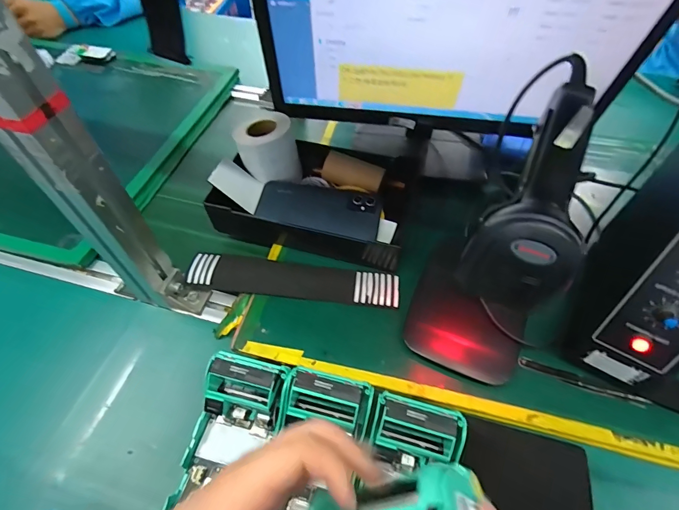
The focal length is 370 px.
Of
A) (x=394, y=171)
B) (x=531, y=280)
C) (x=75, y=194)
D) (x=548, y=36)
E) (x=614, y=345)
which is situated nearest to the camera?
(x=531, y=280)

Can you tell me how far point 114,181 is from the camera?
33.7 centimetres

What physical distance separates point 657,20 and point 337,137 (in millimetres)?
407

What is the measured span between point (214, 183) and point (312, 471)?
38.2cm

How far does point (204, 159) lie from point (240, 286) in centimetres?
30.1

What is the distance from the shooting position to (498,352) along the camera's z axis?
38.1cm

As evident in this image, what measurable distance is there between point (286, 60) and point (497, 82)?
266mm

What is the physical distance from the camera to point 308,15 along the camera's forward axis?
0.42m

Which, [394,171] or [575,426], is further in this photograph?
[394,171]

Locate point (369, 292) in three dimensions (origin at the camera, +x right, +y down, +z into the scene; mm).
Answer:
(35, 44, 439)

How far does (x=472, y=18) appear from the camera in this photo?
0.40m

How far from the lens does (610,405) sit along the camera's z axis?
14.48 inches

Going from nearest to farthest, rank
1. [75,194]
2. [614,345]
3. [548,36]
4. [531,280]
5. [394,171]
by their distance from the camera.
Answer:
[531,280], [75,194], [614,345], [548,36], [394,171]

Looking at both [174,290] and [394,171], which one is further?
[394,171]

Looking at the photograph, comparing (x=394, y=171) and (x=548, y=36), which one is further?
(x=394, y=171)

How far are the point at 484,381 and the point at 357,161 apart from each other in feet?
1.04

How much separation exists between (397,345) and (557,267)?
0.21 m

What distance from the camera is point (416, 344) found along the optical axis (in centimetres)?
39.7

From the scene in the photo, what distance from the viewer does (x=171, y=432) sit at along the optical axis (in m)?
0.38

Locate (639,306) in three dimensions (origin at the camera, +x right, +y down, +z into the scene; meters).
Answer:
(0.260, 0.045, 0.319)

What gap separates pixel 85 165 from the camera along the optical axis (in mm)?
295

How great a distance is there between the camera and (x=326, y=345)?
413 mm

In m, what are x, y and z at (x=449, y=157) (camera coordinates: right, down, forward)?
(0.181, -0.160, 0.601)
